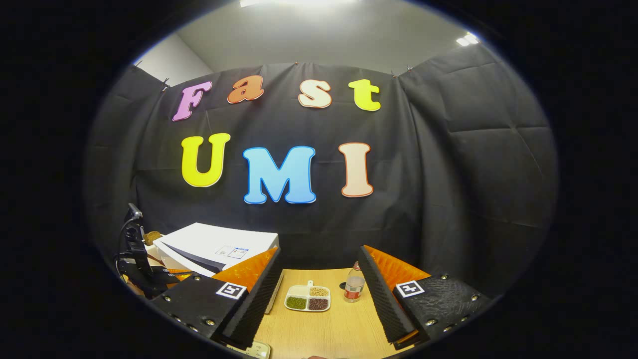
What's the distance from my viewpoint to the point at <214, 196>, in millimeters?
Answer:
Its depth is about 655 mm.
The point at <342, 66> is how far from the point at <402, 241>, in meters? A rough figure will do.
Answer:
1.24 m or so.
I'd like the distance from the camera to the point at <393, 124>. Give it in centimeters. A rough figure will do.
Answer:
Roughly 74 cm.
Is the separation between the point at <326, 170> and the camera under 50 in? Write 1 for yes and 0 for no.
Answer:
1
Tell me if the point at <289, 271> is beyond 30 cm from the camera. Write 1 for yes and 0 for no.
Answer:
1
